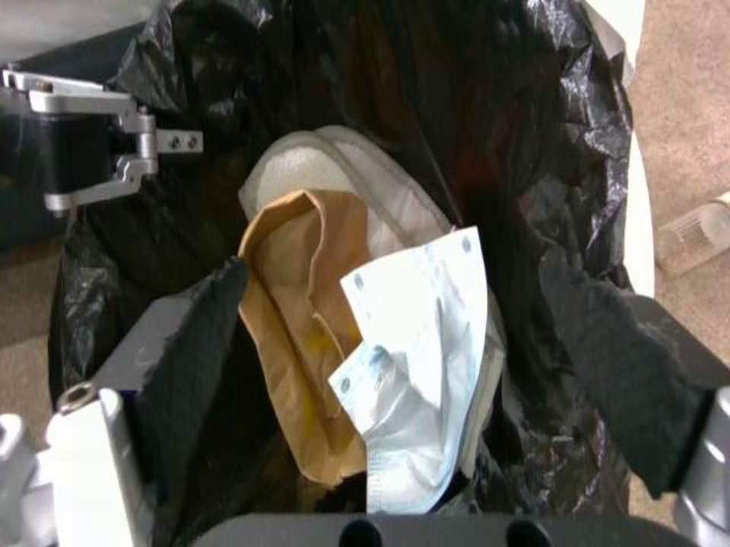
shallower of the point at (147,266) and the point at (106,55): point at (147,266)
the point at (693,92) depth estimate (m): 0.584
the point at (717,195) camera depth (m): 0.518
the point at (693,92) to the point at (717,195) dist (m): 0.151
